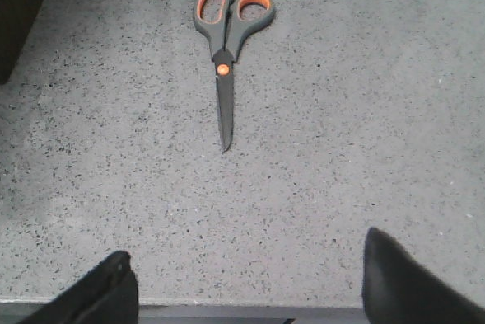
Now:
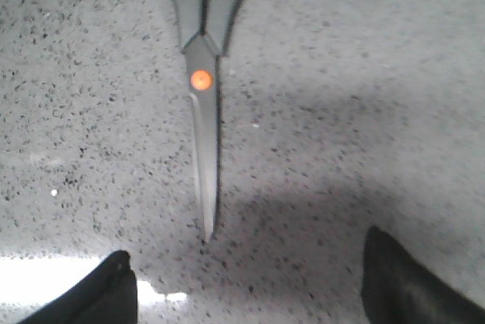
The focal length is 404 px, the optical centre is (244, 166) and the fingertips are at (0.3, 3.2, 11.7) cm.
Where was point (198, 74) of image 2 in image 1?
[221, 65]
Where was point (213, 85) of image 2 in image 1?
[230, 71]
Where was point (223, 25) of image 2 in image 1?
[236, 47]
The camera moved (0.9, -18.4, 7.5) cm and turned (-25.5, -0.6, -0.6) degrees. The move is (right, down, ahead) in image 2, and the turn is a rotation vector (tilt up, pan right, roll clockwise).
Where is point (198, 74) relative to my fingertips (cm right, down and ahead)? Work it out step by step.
Match in image 1: (221, 65)
Lens distortion: small
With the camera's turn undone = (221, 65) rotated by (25.5, 0.6, 0.6) degrees = (222, -168)
Parallax in y = -168 - 74 = -242 px
Pixels from centre = -168 - 166 = -334 px
Depth = (focal length × move down - pixels from centre × move ahead) / parallax = (404 × (-18.4) - (-334) × 7.5) / (-242) = (-7433.6 - (-2505)) / (-242) = -4928.6 / (-242) = 20.4 cm
Right of the camera = (x - centre x) × depth / focal length = (198 - 244) × 20.4 / 404 = -2.3 cm
Down from the camera = (y - centre y) × depth / focal length = (74 - 166) × 20.4 / 404 = -4.6 cm
From the fingertips = (right, down, depth) - fingertips = (-2.3, -4.6, 20.4) - (0.3, 3.2, 11.7) = (-2.6, -7.8, 8.7) cm
Between the fingers? no
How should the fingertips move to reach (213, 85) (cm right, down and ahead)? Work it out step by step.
Match in image 1: (230, 71)
Lens distortion: small
With the camera's turn undone = (230, 71) rotated by (25.5, 0.6, 0.6) degrees = (234, -158)
Parallax in y = -158 - 85 = -243 px
Pixels from centre = -158 - 166 = -324 px
Depth = (focal length × move down - pixels from centre × move ahead) / parallax = (404 × (-18.4) - (-324) × 7.5) / (-243) = (-7433.6 - (-2430)) / (-243) = -5003.6 / (-243) = 20.6 cm
Right of the camera = (x - centre x) × depth / focal length = (213 - 244) × 20.6 / 404 = -1.6 cm
Down from the camera = (y - centre y) × depth / focal length = (85 - 166) × 20.6 / 404 = -4.1 cm
From the fingertips = (right, down, depth) - fingertips = (-1.6, -4.1, 20.6) - (0.3, 3.2, 11.7) = (-1.9, -7.3, 8.9) cm
Between the fingers? no
